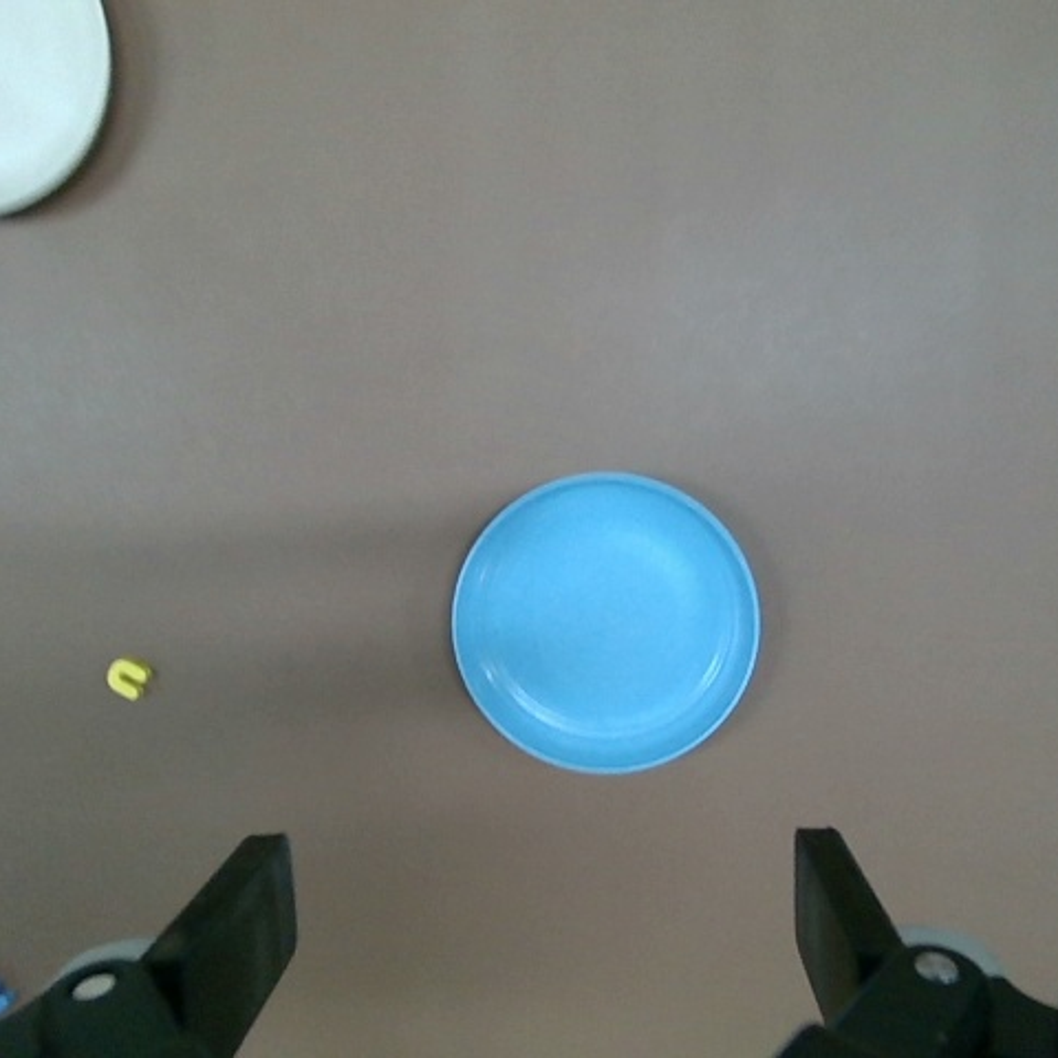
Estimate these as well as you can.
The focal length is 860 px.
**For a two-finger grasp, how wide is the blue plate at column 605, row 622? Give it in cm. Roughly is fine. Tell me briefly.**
The estimated width of the blue plate at column 605, row 622 is 20 centimeters.

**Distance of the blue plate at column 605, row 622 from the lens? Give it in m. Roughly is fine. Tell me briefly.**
Measured from the camera, the blue plate at column 605, row 622 is 0.57 meters away.

